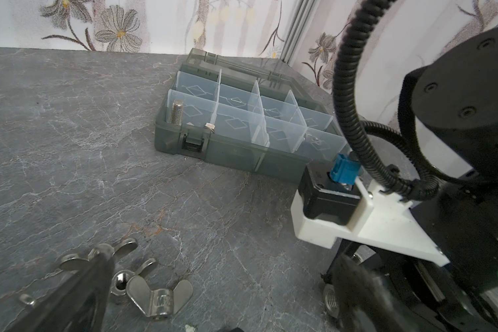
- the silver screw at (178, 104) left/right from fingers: left 6cm
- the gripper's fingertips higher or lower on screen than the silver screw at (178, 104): lower
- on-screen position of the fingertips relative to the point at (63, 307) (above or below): above
